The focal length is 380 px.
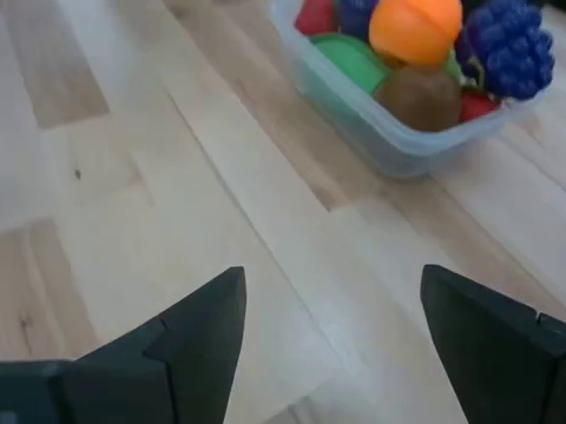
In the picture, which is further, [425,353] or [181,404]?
[425,353]

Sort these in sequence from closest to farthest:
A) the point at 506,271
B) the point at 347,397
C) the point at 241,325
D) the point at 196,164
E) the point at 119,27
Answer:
the point at 241,325 < the point at 347,397 < the point at 506,271 < the point at 196,164 < the point at 119,27

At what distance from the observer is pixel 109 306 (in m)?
0.190

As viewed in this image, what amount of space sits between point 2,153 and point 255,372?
0.691 feet

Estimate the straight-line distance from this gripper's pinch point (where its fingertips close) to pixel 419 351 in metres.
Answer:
0.104

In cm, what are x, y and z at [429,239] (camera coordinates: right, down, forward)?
(8.7, 1.6, 22.4)

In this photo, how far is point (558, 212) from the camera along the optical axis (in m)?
0.242

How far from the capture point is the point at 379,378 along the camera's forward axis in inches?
6.90

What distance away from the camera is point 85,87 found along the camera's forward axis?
29.2cm

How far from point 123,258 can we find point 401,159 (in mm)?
163

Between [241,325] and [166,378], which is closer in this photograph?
[166,378]

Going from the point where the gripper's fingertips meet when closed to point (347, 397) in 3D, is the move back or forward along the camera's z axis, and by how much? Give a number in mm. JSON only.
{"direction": "forward", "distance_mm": 61}

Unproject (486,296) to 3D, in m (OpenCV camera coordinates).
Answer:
(0.044, 0.018, 0.081)

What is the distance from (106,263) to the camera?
20.4cm

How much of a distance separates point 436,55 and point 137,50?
0.790ft

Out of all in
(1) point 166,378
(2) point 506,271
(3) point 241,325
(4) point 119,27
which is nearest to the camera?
(1) point 166,378

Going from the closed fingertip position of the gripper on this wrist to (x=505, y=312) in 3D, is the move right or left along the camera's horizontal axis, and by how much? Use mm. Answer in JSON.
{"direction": "right", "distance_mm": 28}

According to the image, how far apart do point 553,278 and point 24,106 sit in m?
0.362

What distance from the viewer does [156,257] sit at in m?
0.208

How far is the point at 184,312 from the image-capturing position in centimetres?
7.6

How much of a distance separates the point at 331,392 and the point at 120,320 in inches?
4.14

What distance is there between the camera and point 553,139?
0.941 ft

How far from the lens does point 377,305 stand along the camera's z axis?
0.648ft

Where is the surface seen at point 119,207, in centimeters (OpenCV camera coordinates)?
(-9.5, -0.2, 22.7)

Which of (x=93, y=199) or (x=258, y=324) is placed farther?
(x=93, y=199)

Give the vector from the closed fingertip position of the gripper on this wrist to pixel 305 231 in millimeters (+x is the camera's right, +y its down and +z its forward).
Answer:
(-1, -8, 115)

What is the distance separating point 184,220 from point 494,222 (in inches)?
7.49
